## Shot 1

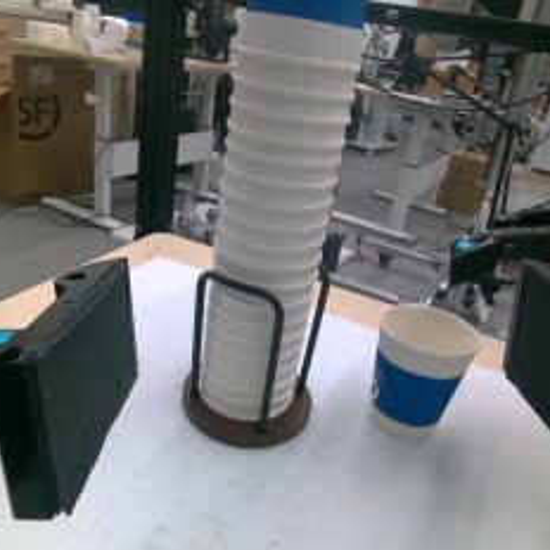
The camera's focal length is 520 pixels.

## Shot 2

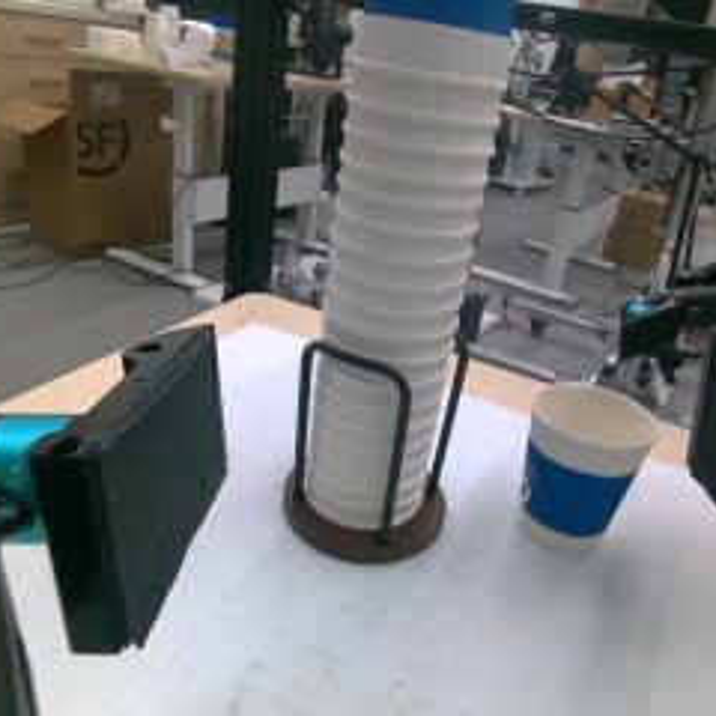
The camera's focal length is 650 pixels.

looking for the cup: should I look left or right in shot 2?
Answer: right
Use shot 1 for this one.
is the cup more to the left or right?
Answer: right
